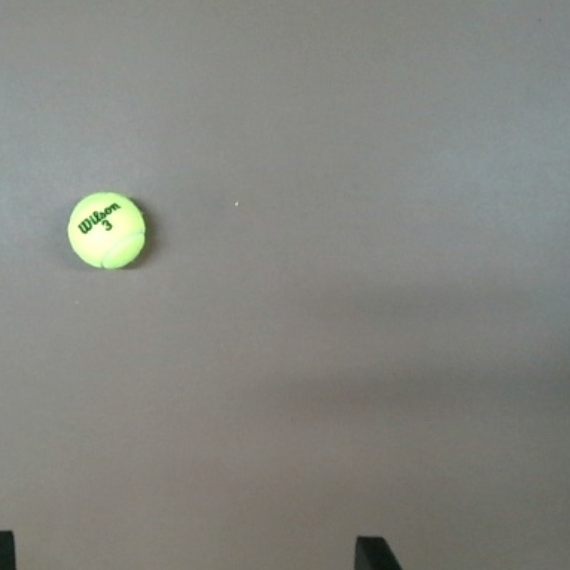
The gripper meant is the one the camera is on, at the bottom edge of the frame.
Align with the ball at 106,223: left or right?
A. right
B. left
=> B
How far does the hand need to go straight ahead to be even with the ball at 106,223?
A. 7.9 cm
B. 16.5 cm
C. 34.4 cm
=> C
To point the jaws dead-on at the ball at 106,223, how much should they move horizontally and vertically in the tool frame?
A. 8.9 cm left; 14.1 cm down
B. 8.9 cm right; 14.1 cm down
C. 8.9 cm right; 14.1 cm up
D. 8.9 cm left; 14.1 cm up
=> D
